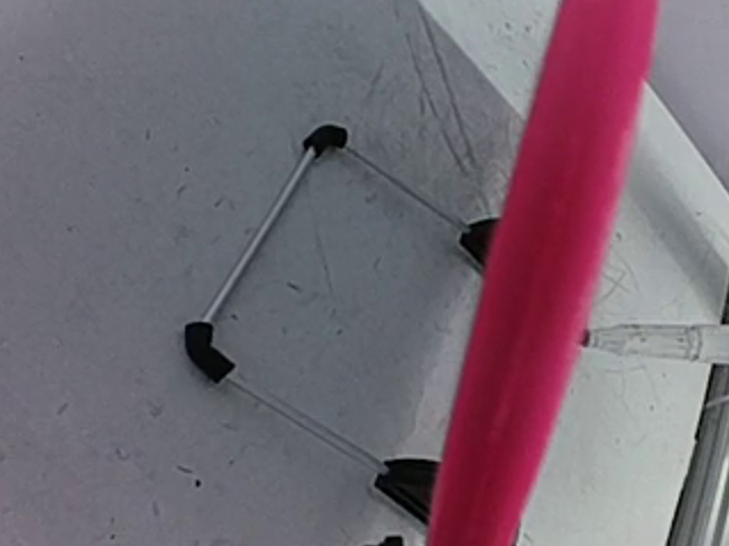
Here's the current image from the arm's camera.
- please estimate depth for pixel (583, 483)
I need it in millimetres. Tell me briefly.
- I'd say 418 mm.
- Pick the farther one: pixel (375, 170) or pixel (716, 275). Tell me briefly.
- Pixel (716, 275) sits farther back.
- Pixel (590, 423) vs pixel (87, 90): is the first one farther from the camera?
- Yes.
- Looking at this photo, what's the depth of pixel (179, 432)? I need it in millimetres. Tell me briefly.
- Roughly 292 mm from the viewpoint.
- How far off is pixel (321, 528) from whoever took this picture? I need it in millimetres. Tell me briefly.
- The depth is 312 mm.
